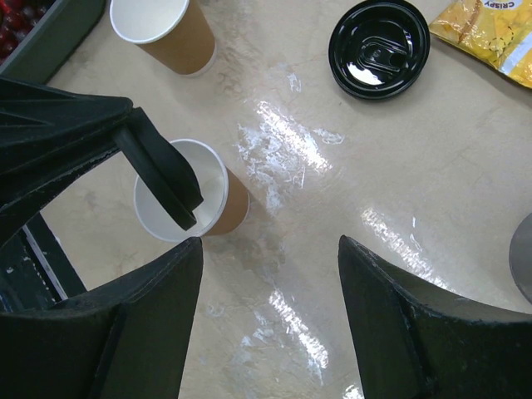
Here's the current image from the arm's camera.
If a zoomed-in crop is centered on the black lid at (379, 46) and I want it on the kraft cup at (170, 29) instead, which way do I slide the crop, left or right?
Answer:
Left.
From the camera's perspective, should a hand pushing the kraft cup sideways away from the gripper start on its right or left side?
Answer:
Right.
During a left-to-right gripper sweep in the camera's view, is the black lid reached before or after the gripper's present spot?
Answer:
After.
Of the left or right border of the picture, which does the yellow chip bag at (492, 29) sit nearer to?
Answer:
Right.
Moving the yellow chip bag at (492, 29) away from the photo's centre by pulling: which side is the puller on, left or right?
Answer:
Right.
